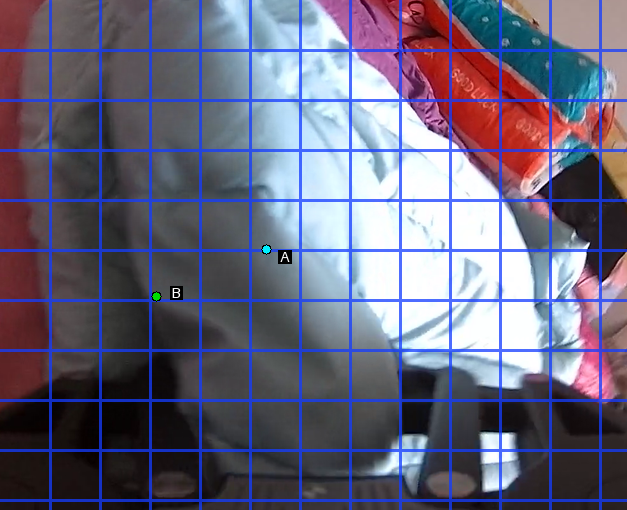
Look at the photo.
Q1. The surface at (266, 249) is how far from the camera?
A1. From the lens, the surface at (266, 249) is about 87 mm away.

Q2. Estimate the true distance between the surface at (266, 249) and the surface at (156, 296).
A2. The Euclidean distance from the surface at (266, 249) to the surface at (156, 296) measures 24 mm.

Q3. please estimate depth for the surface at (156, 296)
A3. The distance from the camera to the surface at (156, 296) is 89 mm.

